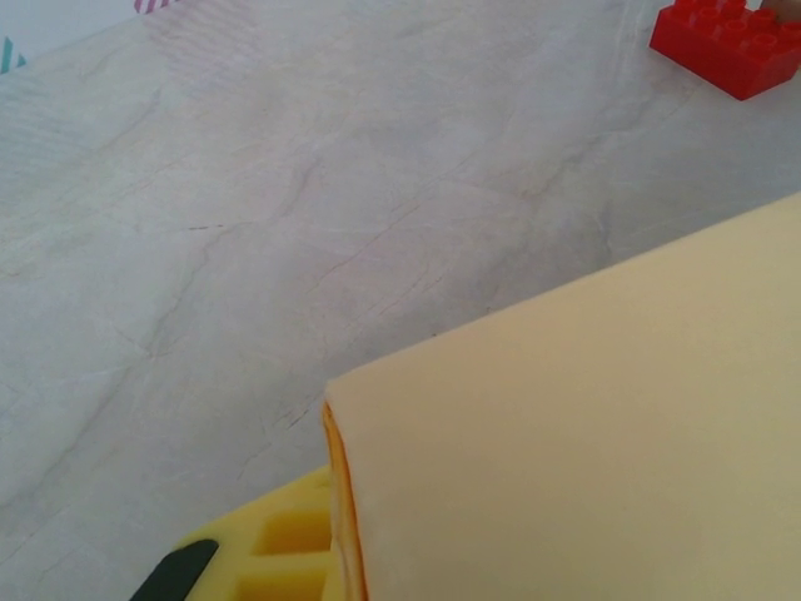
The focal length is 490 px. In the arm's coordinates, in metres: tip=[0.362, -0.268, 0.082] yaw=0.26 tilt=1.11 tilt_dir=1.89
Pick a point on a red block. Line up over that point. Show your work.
Red block: at (746, 53)
Going straight down, the gripper lands at: (423, 552)
Offset right in the image: about 0.161 m
Offset up in the image: about 0.199 m
Image right, in the arm's axes = (cos(yaw), sin(yaw)) = (cos(0.26), sin(0.26)) = (0.966, 0.257)
Image up, in the arm's axes = (-sin(yaw), cos(yaw)) = (-0.257, 0.966)
Move = offset right * image right + offset up * image up = 0.161 * (0.966, 0.257) + 0.199 * (-0.257, 0.966) = (0.104, 0.234) m
New position = tip + move = (0.362, -0.268) + (0.104, 0.234) = (0.466, -0.034) m
Length of the move = sqrt(0.104^2 + 0.234^2) = 0.256 m
Lined up already (within 0.02 m)? 0.256 >= 0.02, so no
